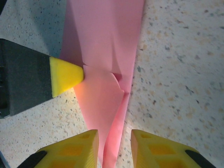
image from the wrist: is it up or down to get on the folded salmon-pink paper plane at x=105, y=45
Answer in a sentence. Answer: The answer is up.
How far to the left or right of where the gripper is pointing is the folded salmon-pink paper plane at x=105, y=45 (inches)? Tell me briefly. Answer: Should be 0.3 inches to the left.
